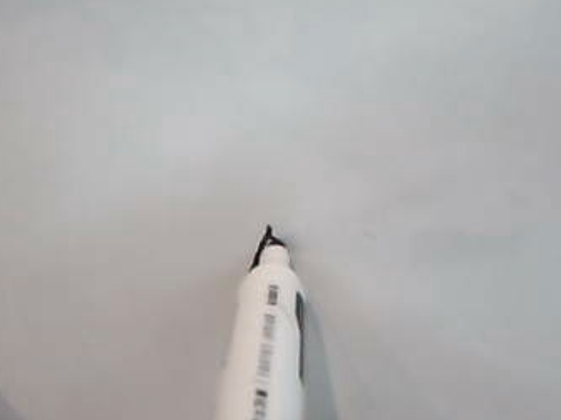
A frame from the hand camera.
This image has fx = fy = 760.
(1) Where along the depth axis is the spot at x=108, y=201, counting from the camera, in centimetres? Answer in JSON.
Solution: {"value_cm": 24.9}
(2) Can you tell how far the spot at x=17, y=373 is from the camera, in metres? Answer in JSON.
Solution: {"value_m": 0.349}
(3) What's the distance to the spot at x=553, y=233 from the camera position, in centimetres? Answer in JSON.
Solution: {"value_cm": 13.5}
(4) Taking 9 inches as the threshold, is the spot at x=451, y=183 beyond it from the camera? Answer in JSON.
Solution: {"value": false}
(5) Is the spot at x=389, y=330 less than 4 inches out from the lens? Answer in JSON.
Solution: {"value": false}
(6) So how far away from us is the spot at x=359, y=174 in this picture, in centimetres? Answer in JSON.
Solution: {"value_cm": 16.5}
